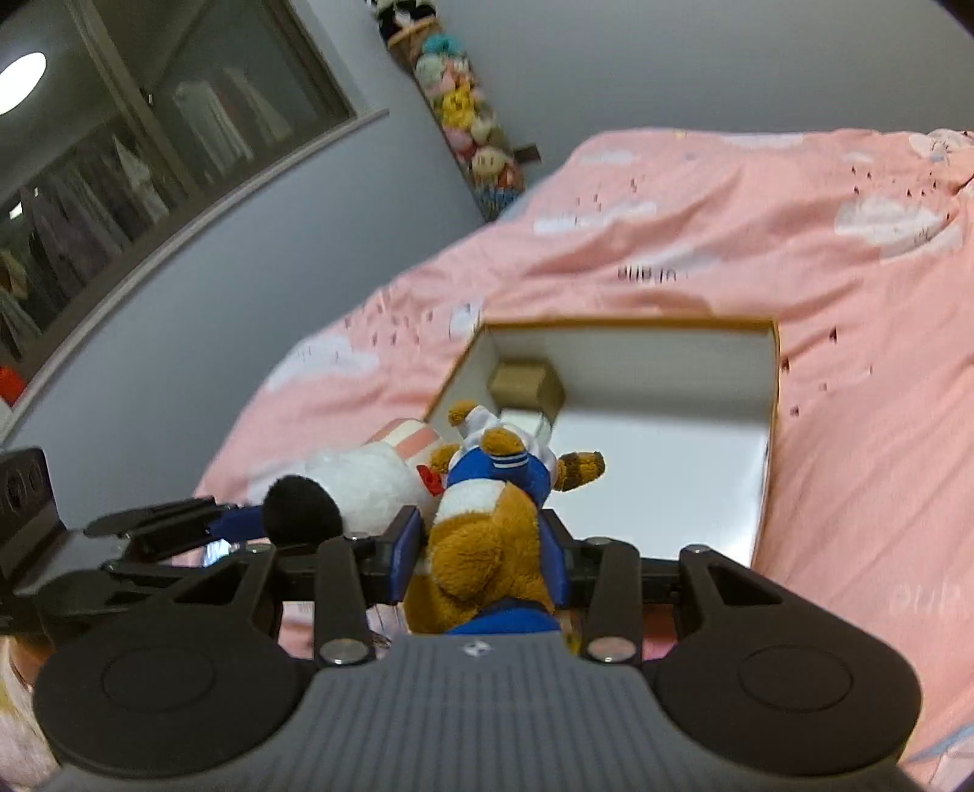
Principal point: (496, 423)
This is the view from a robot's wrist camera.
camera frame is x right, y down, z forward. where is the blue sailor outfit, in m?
0.010, 0.019, 0.144
